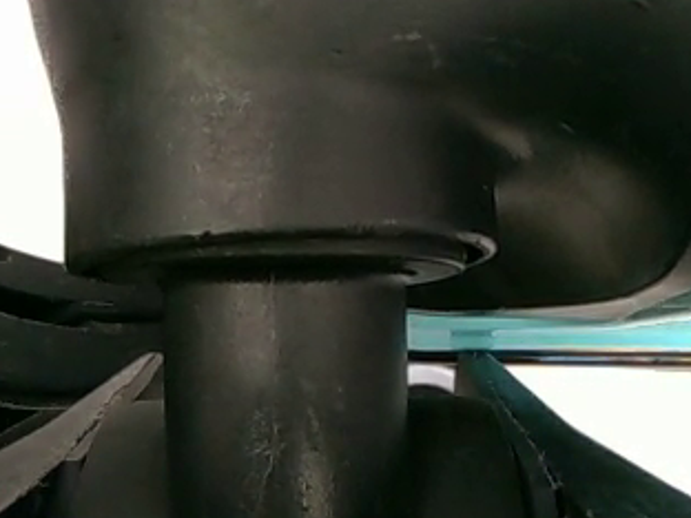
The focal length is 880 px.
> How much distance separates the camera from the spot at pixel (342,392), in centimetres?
The spot at pixel (342,392) sits about 7.8 centimetres away.
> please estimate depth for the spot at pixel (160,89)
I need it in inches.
About 2.8 inches.
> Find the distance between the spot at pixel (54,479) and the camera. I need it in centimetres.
It's about 9.0 centimetres away.
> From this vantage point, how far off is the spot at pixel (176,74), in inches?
Maybe 2.8 inches.
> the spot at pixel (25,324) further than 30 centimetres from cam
no
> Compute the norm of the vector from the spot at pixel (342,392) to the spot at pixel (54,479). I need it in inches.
Roughly 1.3 inches.
